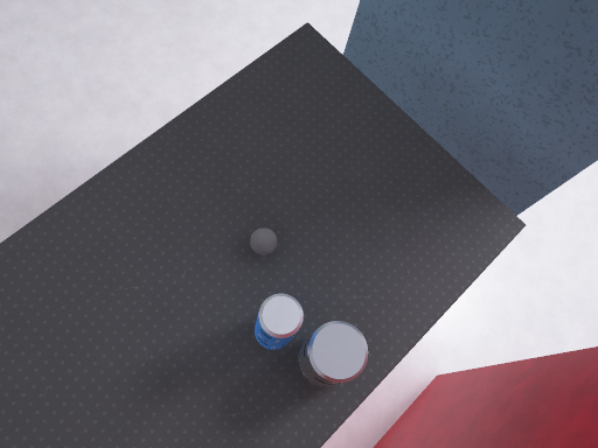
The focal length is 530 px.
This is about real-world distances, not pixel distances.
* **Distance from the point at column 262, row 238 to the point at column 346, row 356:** 209 millimeters
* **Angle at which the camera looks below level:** 69°
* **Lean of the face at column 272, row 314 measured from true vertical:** 90°
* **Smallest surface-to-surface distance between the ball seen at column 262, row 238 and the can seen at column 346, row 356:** 130 millimeters
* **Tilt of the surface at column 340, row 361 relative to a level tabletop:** 0°
